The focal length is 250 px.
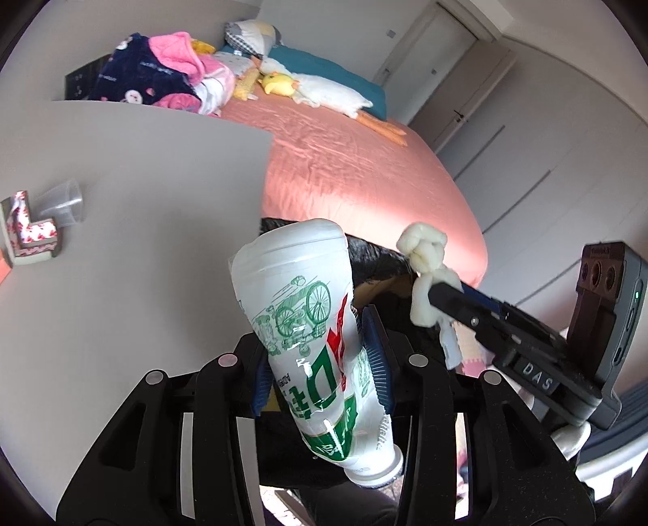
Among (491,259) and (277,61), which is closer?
(277,61)

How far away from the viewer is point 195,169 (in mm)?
250

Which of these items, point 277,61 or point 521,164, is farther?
point 521,164

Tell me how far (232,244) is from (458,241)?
48.18 inches

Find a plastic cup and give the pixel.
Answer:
[65, 202]

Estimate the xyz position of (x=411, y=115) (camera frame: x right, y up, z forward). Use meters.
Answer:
(1.468, 2.419, 3.603)

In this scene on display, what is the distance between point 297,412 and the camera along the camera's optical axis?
0.083 m

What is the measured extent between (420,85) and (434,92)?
0.980 meters

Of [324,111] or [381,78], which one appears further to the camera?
[381,78]

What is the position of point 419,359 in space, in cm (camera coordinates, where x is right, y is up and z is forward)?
(3.2, -3.5, 7.6)

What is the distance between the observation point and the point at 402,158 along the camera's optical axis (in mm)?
1421

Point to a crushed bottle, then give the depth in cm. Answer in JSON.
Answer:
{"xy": [312, 324], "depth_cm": 8.1}

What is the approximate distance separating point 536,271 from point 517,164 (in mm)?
962

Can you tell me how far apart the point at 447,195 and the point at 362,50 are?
2.091 meters

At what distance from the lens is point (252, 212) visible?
10.13 inches

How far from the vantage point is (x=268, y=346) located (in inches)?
3.30

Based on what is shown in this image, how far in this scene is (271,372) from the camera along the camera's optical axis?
0.088 m

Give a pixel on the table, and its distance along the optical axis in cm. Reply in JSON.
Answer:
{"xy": [142, 243], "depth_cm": 17.6}

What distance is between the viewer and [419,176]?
1372mm

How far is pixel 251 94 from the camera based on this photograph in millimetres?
1039
